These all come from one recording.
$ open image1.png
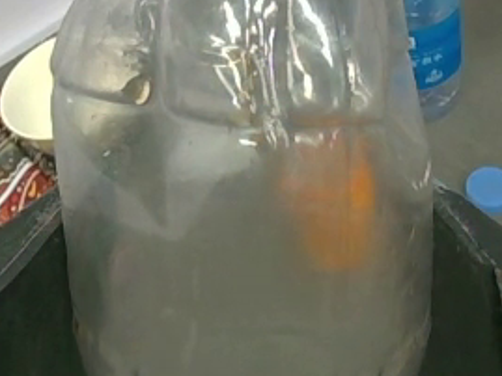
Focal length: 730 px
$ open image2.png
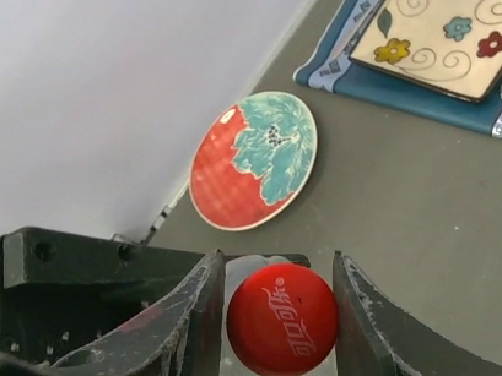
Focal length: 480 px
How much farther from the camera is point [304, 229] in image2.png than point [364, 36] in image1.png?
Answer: 20.5 inches.
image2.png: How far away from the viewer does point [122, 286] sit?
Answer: 7.9 inches.
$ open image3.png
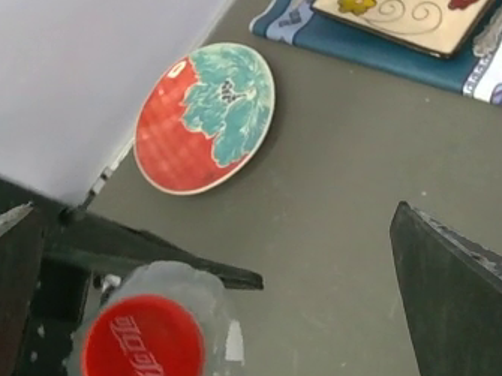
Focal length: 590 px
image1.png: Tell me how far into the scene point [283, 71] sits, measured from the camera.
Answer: 3.6 inches.
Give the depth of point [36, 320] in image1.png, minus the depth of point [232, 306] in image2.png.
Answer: -1.0 inches.
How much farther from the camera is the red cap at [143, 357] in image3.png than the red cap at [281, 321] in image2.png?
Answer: 0.9 inches.
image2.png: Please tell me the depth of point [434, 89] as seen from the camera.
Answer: 22.3 inches.
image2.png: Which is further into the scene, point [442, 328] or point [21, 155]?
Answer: Point [21, 155].
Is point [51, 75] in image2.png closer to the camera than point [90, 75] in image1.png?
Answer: No.
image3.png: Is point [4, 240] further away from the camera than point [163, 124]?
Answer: No.
